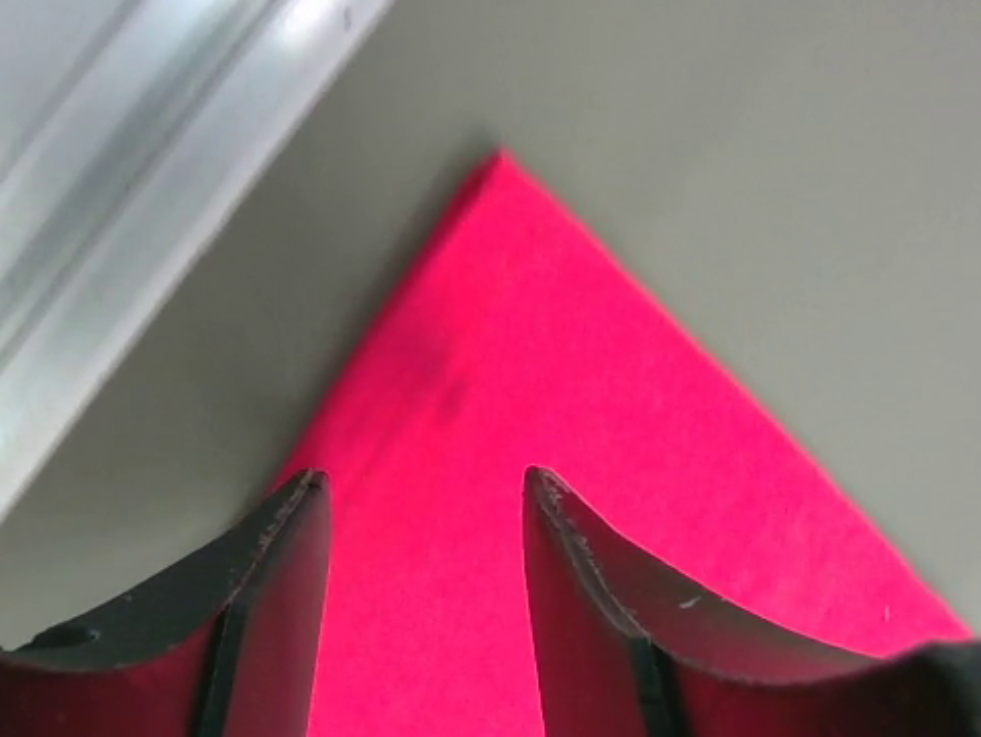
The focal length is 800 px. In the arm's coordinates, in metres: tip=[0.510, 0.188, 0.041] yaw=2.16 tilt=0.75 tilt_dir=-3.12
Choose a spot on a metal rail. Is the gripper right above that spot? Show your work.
Metal rail: at (64, 162)
Spot straight below the gripper: (384, 459)
Error right in the image ≈ -0.054 m
Error up in the image ≈ 0.059 m
Image right, in the arm's axes = (cos(yaw), sin(yaw)) = (cos(2.16), sin(2.16)) = (-0.556, 0.831)
Image up, in the arm's axes = (-sin(yaw), cos(yaw)) = (-0.831, -0.556)
Move = error right × image right + error up × image up = -0.054 × (-0.556, 0.831) + 0.059 × (-0.831, -0.556) = (-0.019, -0.078) m
New position = tip + move = (0.510, 0.188) + (-0.019, -0.078) = (0.491, 0.110) m
Length of the move = √((-0.019)² + (-0.078)²) = 0.080 m
Lined up (within 0.02 m)? 0.080 ≥ 0.02, so no
